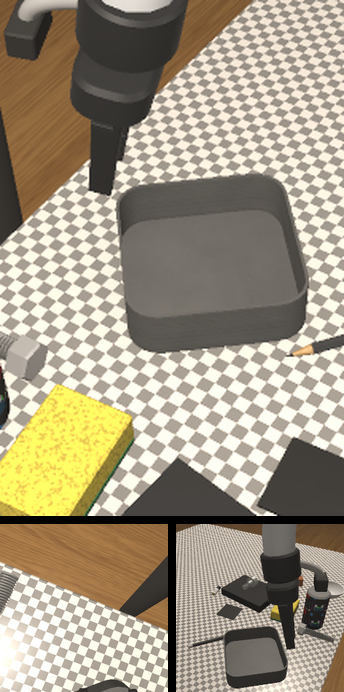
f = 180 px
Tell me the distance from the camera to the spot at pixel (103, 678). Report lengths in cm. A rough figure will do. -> approx. 22 cm
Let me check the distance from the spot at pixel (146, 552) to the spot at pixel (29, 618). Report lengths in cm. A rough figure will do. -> approx. 103 cm
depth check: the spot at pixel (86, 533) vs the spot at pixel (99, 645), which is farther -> the spot at pixel (86, 533)
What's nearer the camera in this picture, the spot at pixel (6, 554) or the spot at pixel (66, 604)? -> the spot at pixel (66, 604)
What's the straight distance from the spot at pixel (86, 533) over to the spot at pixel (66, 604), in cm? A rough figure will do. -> approx. 97 cm
